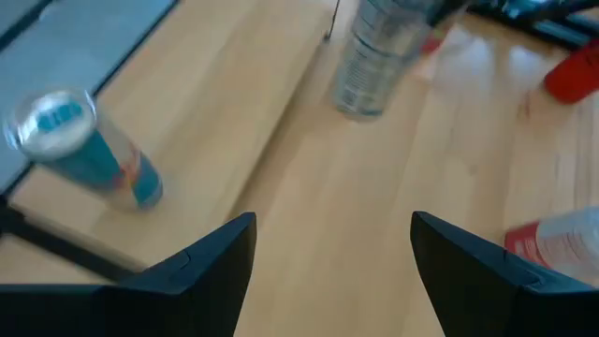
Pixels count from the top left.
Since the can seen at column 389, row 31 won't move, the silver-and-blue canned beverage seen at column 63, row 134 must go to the right in the image to meet it.
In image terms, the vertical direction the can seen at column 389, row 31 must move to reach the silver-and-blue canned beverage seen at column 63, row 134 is down.
